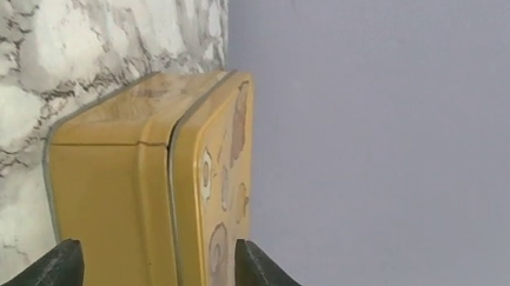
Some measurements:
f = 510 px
Q: Estimate the straight-line distance from the gripper tips to the gold box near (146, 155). Answer in a sentence.
A: It measures 7.6 cm.
Q: Which direction and how far sideways to align the fingertips with the lid near (133, 118)? Tell me briefly.
A: Probably 1.4 cm left.
Q: How far must you still advance to be level with the lid near (133, 118)? Answer in a sentence.
A: That'd be 9.6 cm.
